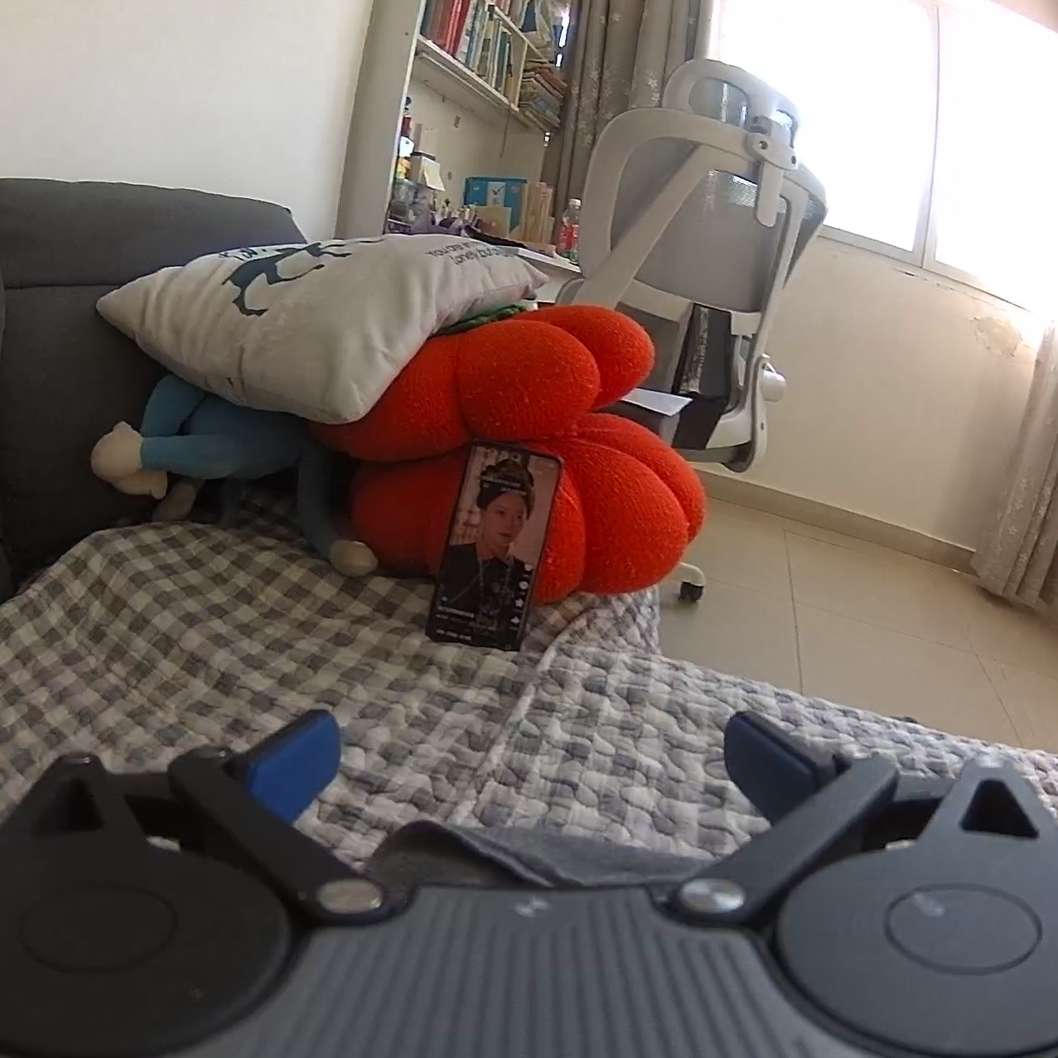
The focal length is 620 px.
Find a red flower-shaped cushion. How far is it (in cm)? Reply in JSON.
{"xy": [529, 379], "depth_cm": 49.3}
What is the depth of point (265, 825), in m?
0.07
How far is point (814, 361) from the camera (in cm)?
194.7
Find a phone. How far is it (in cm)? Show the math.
Location: (497, 546)
Edges: (445, 537), (540, 558)
Size in the image = sqrt((540 - 445)**2 + (558 - 537)**2) = 97 px
Real size ~ 7.4 cm
Distance from the camera = focal length * real size / size in the image = 620 * 7.4 / 97 = 47.3 cm
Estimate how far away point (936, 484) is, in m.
1.91
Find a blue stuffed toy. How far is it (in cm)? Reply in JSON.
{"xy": [214, 449], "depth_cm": 52.4}
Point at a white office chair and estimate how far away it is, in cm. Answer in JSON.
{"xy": [720, 258], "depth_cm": 91.4}
